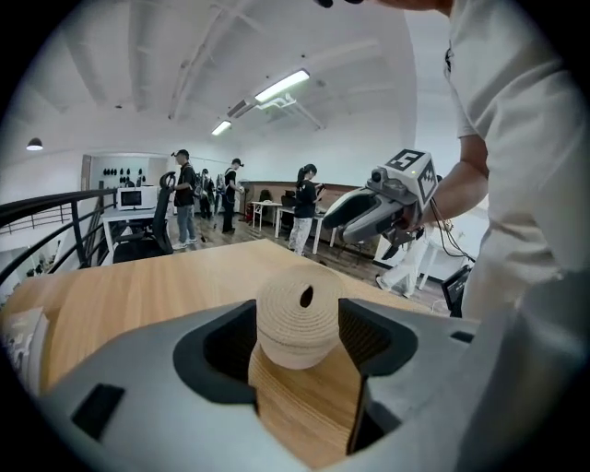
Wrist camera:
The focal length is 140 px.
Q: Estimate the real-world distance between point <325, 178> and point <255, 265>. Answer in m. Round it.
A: They're about 3.03 metres apart.
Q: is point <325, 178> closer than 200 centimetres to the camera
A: no
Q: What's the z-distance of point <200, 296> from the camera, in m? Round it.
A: It's 0.29 metres away.
